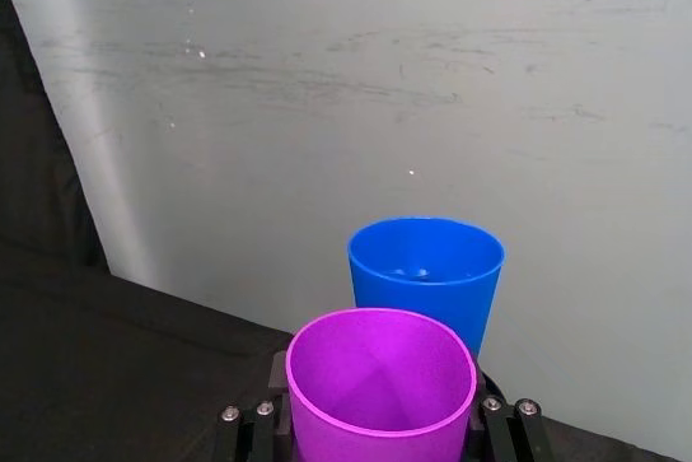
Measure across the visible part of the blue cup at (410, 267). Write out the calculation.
Physical size ≈ 6.1 cm
Opposite edges: (349, 247), (492, 295)
Size in the image = √((492 - 349)² + (295 - 247)²) = 151 px
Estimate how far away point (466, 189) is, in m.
0.62
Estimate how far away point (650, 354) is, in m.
0.60
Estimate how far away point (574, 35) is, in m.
0.50
